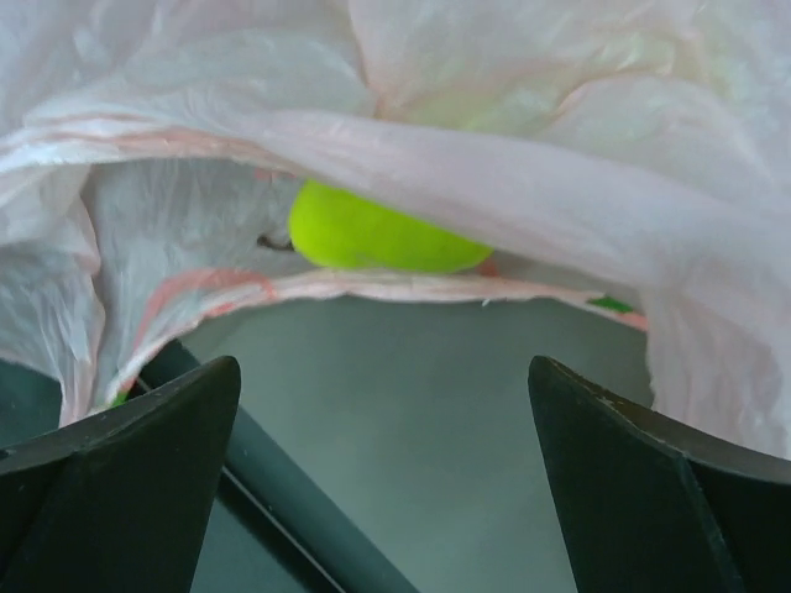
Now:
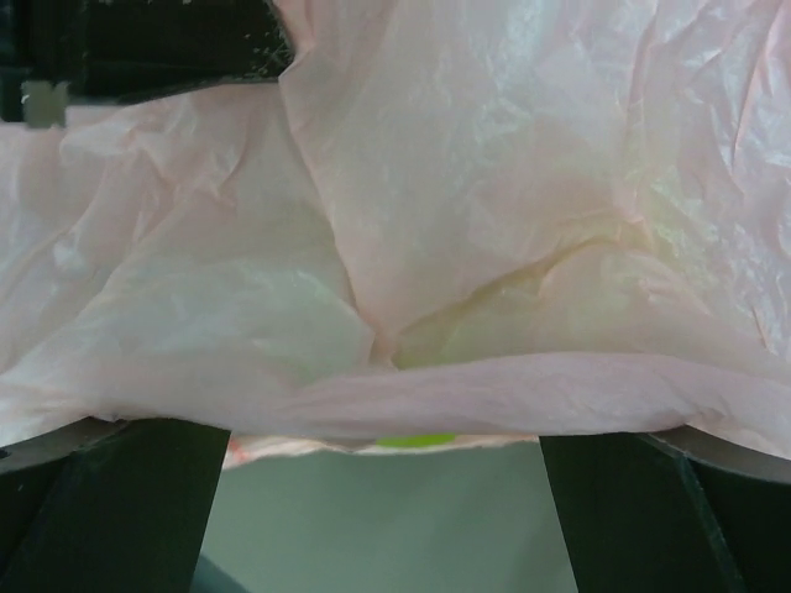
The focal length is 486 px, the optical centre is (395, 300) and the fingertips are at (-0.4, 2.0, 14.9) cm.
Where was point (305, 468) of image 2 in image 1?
[331, 323]
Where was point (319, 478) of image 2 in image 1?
[343, 345]
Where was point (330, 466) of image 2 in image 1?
[354, 322]
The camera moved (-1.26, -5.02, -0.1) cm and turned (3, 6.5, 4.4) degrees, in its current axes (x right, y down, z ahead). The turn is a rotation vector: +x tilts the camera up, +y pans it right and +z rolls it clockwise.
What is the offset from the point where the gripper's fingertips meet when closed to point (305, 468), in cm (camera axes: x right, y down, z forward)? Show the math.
In image 1: (331, 323)
Lens distortion: small
With the camera's turn undone = (331, 323) rotated by (-3, -6.5, -4.4) degrees = (276, 357)
Parallax in y = 357 - 468 = -111 px
Pixels from centre = 357 - 300 = 57 px
Depth = (focal length * move down - pixels from centre * move ahead) / parallax = (486 * (-5.02) - 57 * (-0.1)) / (-111) = (-2439.72 - (-5.7)) / (-111) = -2434.02 / (-111) = 21.9 cm
Right of the camera = (x - centre x) * depth / focal length = (305 - 395) * 21.9 / 486 = -4.1 cm
Down from the camera = (y - centre y) * depth / focal length = (468 - 300) * 21.9 / 486 = 7.6 cm
From the fingertips = (right, down, depth) - fingertips = (-4.1, 7.6, 21.9) - (-0.4, 2.0, 14.9) = (-3.7, 5.6, 7.0) cm
Between the fingers? no
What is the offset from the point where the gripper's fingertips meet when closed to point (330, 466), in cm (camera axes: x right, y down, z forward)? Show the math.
In image 1: (354, 322)
Lens distortion: small
With the camera's turn undone = (354, 322) rotated by (-3, -6.5, -4.4) degrees = (300, 353)
Parallax in y = 353 - 466 = -113 px
Pixels from centre = 353 - 300 = 53 px
Depth = (focal length * move down - pixels from centre * move ahead) / parallax = (486 * (-5.02) - 53 * (-0.1)) / (-113) = (-2439.72 - (-5.3)) / (-113) = -2434.42 / (-113) = 21.5 cm
Right of the camera = (x - centre x) * depth / focal length = (330 - 395) * 21.5 / 486 = -2.9 cm
Down from the camera = (y - centre y) * depth / focal length = (466 - 300) * 21.5 / 486 = 7.3 cm
From the fingertips = (right, down, depth) - fingertips = (-2.9, 7.3, 21.5) - (-0.4, 2.0, 14.9) = (-2.5, 5.3, 6.6) cm
Between the fingers? no
